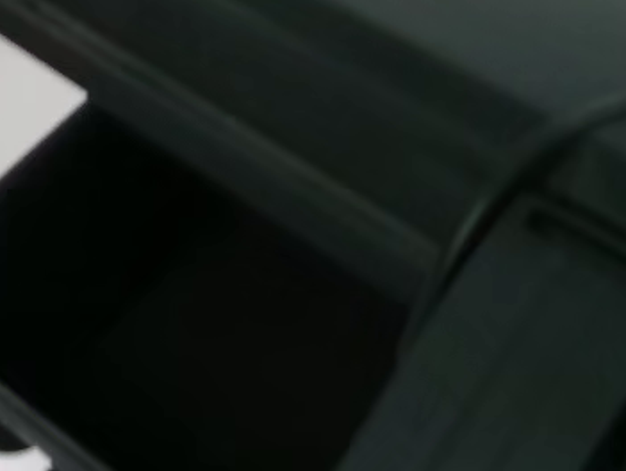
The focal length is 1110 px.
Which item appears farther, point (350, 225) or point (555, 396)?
point (350, 225)

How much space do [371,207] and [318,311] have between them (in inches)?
9.93

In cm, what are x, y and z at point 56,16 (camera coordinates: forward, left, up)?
(16.1, 3.7, 3.1)

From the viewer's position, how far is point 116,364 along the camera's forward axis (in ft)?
1.263

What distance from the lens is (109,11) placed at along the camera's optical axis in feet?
0.514

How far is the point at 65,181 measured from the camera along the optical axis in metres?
0.350

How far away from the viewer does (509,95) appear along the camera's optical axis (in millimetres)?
126

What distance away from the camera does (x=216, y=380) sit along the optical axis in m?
0.377

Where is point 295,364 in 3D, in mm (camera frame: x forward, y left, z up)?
(375, 6, -44)

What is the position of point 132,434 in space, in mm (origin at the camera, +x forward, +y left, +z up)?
(372, 61, -67)

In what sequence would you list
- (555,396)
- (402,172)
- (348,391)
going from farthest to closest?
(348,391)
(402,172)
(555,396)

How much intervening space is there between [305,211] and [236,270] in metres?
0.261

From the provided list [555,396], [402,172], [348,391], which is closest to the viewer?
[555,396]

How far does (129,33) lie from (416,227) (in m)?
0.053

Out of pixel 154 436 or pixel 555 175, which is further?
pixel 154 436

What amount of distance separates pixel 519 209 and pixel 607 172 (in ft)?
0.033

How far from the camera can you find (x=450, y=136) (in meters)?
0.127

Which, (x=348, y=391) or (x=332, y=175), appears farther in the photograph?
(x=348, y=391)

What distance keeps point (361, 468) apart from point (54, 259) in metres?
0.261

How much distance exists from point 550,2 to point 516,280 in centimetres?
7.1

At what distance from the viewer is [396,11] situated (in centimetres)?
14.3

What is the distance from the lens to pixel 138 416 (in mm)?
375

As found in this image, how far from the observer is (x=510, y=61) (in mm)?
137
